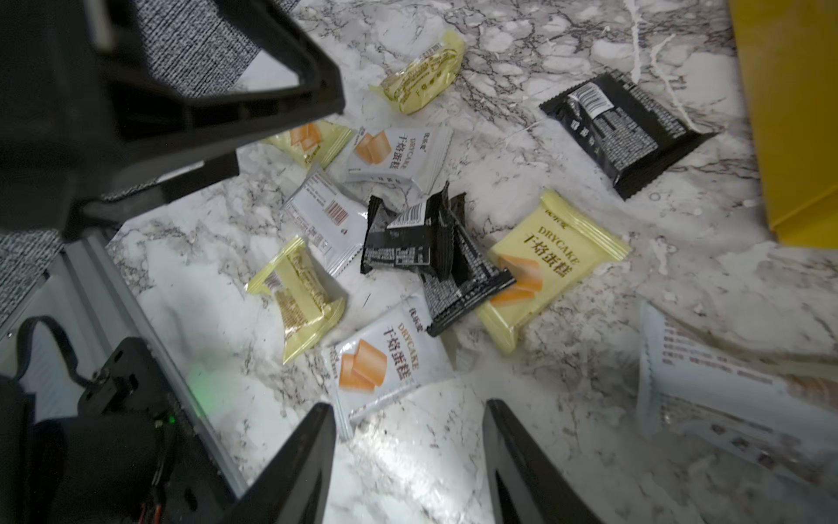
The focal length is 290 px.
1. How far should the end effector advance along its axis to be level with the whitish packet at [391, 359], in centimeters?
7.0
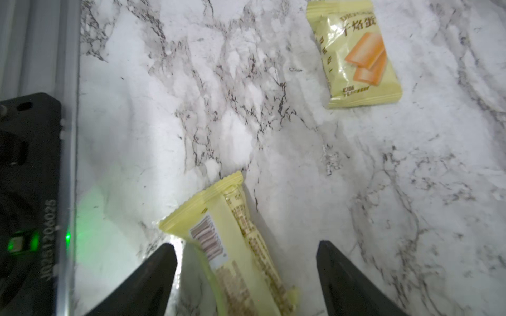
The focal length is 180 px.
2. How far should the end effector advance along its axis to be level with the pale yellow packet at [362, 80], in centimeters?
6.9
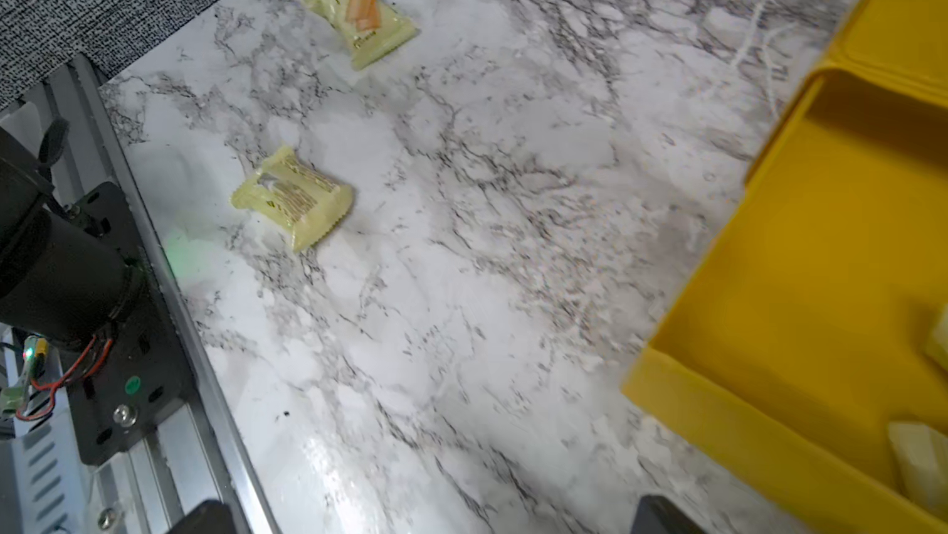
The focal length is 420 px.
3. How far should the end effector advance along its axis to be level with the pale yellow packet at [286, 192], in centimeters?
19.8
